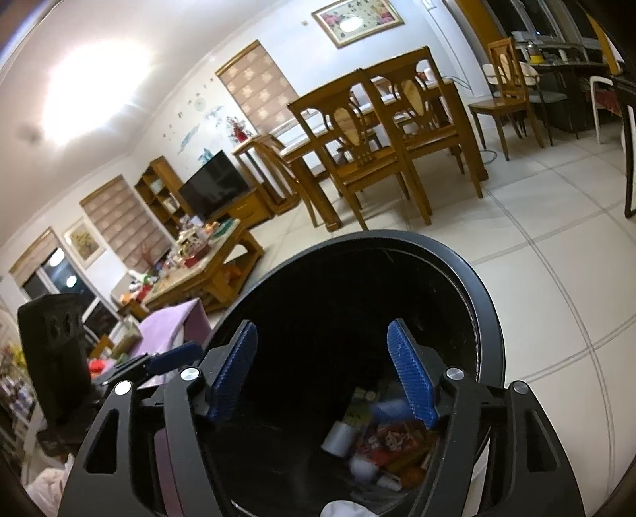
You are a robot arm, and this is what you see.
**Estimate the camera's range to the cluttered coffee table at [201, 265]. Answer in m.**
The cluttered coffee table at [201, 265] appears at a camera distance of 1.76 m.

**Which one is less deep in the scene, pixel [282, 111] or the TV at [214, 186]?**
From the camera's viewpoint, the closer of pixel [282, 111] and the TV at [214, 186] is pixel [282, 111].

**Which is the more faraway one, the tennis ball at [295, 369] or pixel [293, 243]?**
I can't see the tennis ball here.

